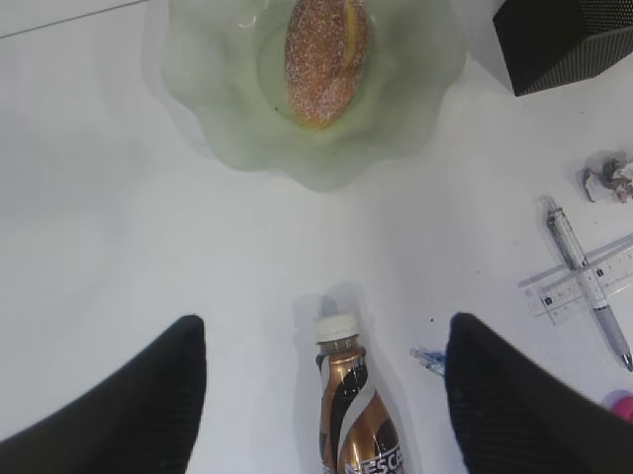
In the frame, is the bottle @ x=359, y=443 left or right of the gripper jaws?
Right.

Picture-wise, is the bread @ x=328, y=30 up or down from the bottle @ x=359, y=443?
Up.

